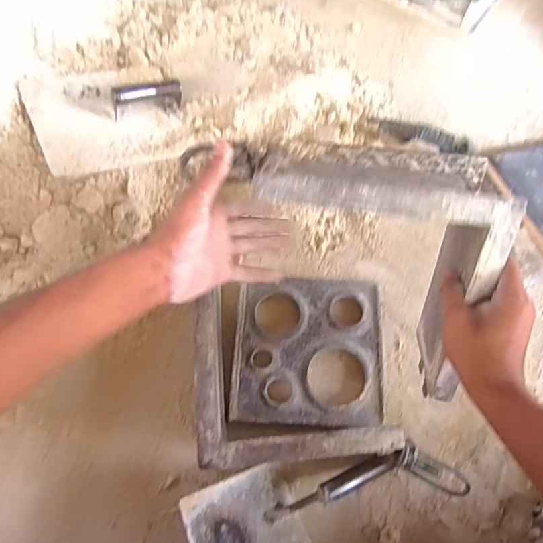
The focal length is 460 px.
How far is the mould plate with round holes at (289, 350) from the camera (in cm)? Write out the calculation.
Opposite edges: (232, 353), (382, 353)
True size ≈ 20.5 cm
Size in pixels = 382 - 232 = 150 px
Distance = focal length · true size / size in pixels = 460 · 20.5 / 150 = 62.9 cm
